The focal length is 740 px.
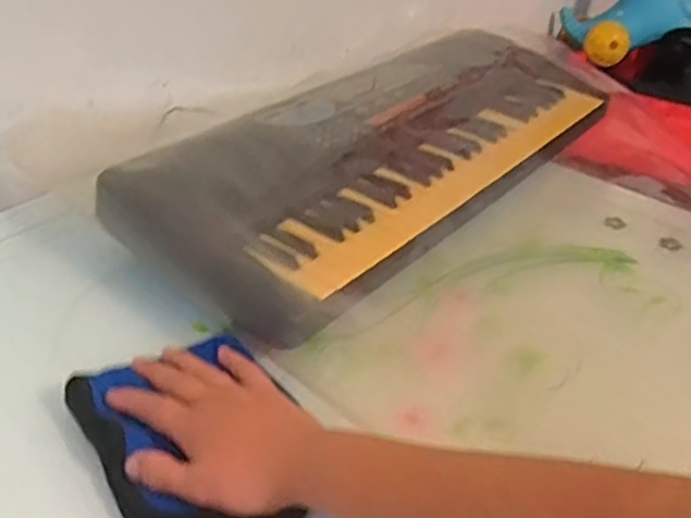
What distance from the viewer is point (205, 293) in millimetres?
632

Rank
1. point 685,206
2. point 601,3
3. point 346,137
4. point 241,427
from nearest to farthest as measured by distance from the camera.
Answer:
point 241,427 → point 346,137 → point 685,206 → point 601,3

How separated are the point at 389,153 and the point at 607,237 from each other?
25.9cm

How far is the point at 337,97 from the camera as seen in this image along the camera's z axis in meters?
0.88

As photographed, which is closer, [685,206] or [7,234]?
[7,234]

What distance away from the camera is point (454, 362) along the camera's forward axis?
2.093 ft

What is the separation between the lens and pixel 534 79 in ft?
3.47

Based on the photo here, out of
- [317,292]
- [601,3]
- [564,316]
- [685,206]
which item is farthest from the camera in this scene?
[601,3]

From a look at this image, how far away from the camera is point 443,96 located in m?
0.96

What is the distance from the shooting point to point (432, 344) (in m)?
0.65

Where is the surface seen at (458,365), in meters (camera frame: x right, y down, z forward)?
(0.096, 0.090, 0.637)

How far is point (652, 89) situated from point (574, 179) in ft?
2.64

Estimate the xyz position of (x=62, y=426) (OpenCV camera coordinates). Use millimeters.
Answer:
(-209, 123, 544)

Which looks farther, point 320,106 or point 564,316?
point 320,106

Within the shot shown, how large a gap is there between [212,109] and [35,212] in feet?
1.02

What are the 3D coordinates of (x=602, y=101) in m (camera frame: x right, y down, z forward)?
(0.361, -0.221, 1.057)

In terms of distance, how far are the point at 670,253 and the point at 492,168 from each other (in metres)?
0.21

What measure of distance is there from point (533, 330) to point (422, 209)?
16.9 centimetres

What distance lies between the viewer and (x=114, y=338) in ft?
2.09

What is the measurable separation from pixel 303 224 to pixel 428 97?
0.33 meters

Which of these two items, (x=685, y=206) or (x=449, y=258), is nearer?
(x=449, y=258)

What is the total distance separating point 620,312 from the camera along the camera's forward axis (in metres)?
0.72

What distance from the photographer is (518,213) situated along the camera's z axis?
834 mm
